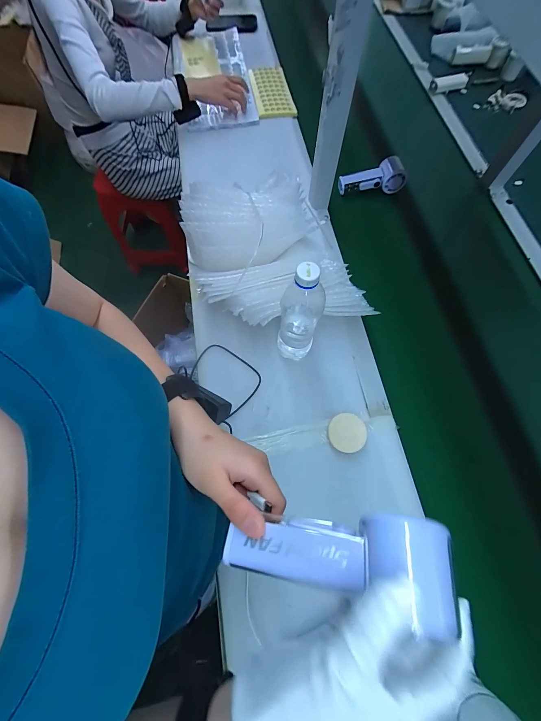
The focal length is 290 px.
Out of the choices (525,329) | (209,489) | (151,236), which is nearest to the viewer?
(209,489)

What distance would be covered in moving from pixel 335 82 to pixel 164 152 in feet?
2.951

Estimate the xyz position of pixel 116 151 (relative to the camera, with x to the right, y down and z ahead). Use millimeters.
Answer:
(-541, -733, 1020)

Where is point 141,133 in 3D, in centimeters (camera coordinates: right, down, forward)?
(-47.0, -82.9, 105.7)

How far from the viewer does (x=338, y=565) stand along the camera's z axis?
0.194 m

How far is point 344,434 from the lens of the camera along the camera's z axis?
48.1cm

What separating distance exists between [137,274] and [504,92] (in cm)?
178.5

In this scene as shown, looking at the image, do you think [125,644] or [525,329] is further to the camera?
[525,329]

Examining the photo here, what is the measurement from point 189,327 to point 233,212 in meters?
0.786

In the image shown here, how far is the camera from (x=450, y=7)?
91.1 centimetres

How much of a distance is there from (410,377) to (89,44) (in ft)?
3.681

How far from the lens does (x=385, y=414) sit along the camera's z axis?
52.2 cm

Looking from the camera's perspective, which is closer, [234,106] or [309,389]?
[309,389]

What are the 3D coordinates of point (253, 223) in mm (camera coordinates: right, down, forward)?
(-31, -245, 519)

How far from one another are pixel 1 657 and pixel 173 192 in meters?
1.366

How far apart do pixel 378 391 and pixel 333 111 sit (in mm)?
507

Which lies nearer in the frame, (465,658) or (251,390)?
(465,658)

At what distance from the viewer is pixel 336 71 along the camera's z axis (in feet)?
1.439

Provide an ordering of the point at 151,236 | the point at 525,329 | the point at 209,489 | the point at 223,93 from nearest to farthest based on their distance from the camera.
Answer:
the point at 209,489 < the point at 525,329 < the point at 223,93 < the point at 151,236

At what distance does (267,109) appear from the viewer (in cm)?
85.6

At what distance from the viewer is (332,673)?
5.90 inches

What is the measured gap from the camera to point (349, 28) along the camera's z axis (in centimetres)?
42.0

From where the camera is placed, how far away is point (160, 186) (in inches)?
45.20
